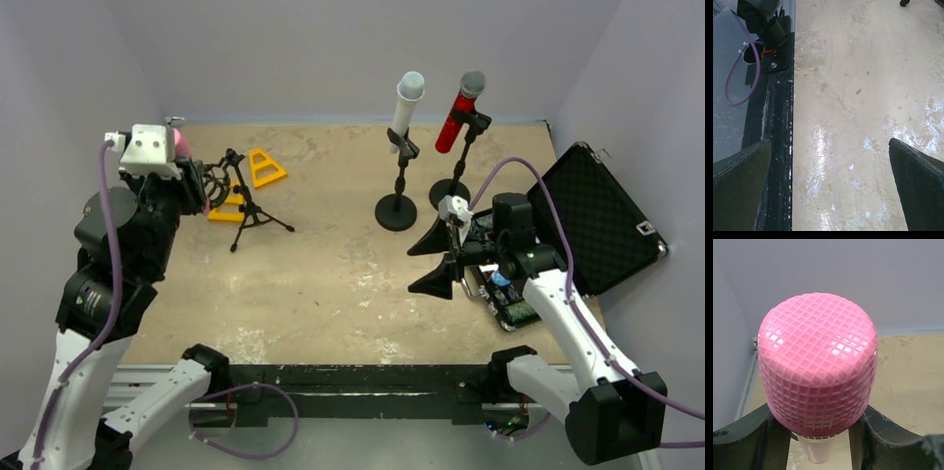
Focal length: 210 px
> Measure the sideways offset of the black base rail at pixel column 779, row 96 from the jaws. Answer in inches. Tell me briefly.
Maybe 4.4 in left.
> I need the approach-axis distance from the fingertips to the black base rail at pixel column 779, row 96. Answer in inches. Tell me briefly.
I'd say 10.8 in.
